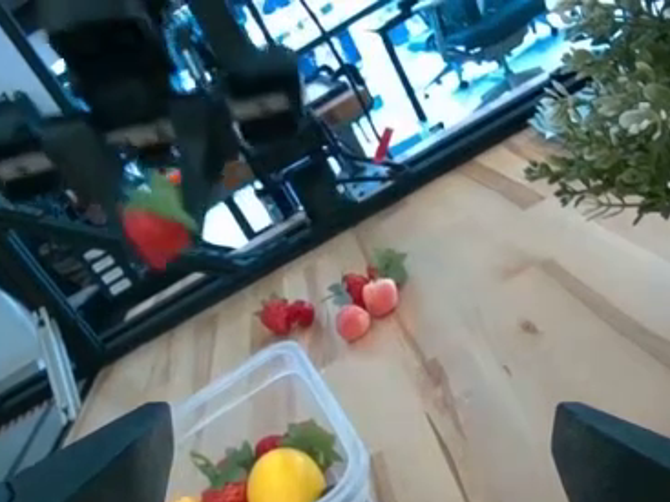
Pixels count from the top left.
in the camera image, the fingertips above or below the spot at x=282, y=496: Above
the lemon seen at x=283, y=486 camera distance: 31.7 centimeters
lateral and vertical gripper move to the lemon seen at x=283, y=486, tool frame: Left 3.3 centimeters and down 13.5 centimeters
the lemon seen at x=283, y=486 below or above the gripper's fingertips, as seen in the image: Below
